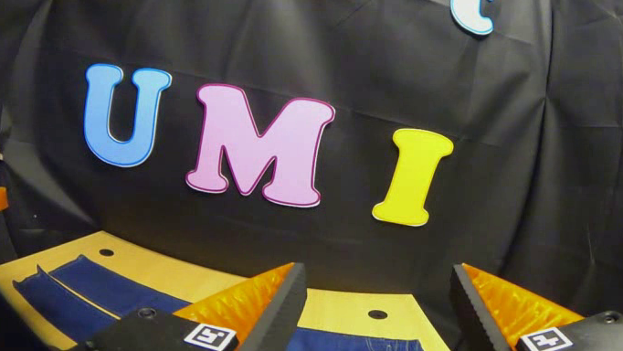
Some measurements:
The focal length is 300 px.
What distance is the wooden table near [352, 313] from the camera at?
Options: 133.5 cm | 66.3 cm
66.3 cm
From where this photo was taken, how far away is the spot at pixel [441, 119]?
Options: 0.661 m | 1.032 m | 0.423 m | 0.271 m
0.661 m
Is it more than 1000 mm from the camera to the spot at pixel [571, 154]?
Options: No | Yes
No
